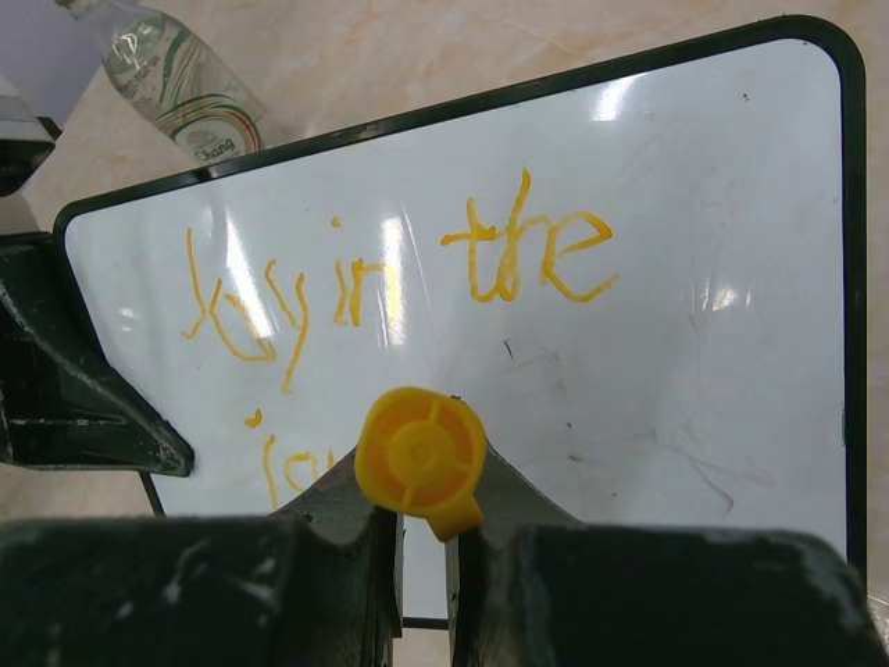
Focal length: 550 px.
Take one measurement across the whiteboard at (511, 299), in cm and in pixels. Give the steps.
Actual size ≈ 28.9 cm
Edge pixels: (86, 306), (842, 295)
Size in pixels = √((842 - 86)² + (306 - 295)²) = 756 px
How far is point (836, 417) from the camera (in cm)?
16.9
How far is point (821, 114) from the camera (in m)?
0.15
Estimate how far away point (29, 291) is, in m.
0.23
